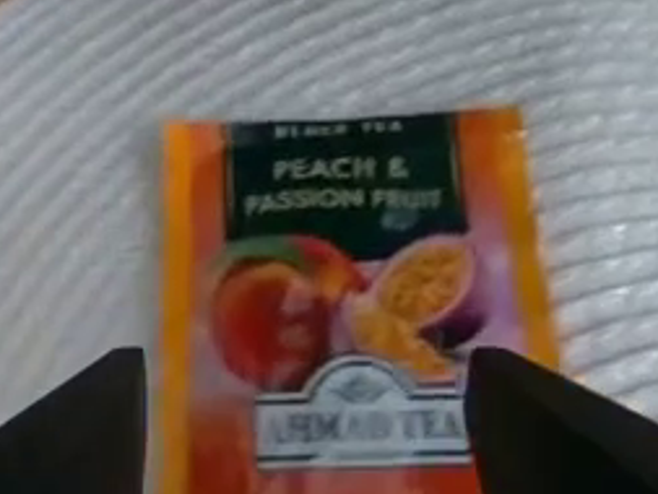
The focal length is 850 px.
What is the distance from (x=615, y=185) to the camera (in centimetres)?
15.4

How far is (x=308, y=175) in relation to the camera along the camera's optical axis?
15.1 centimetres

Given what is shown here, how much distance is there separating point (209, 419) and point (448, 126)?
68 mm

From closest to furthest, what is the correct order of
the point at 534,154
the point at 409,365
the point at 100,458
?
the point at 100,458, the point at 409,365, the point at 534,154

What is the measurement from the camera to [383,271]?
143mm

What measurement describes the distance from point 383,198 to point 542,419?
6.8 cm

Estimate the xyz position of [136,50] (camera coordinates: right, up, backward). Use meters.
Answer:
(-0.039, 0.040, -0.168)

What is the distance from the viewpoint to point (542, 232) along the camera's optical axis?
150 mm

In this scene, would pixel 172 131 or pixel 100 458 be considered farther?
pixel 172 131

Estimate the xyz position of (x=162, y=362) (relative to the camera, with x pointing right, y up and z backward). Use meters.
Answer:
(-0.028, -0.019, -0.137)

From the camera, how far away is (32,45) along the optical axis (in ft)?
0.55

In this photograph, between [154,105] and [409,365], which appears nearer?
[409,365]

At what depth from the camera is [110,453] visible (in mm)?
83

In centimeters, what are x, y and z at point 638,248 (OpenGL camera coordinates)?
(5.2, 0.0, -14.9)

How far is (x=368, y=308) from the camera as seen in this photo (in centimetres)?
14.0

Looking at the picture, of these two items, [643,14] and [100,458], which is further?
[643,14]

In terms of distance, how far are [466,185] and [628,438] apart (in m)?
0.08

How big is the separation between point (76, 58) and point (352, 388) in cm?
8.8

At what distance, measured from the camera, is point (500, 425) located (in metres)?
0.10

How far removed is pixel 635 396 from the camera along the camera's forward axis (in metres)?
0.14

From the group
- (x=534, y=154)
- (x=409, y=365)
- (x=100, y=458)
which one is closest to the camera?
(x=100, y=458)

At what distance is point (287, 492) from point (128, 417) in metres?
0.05
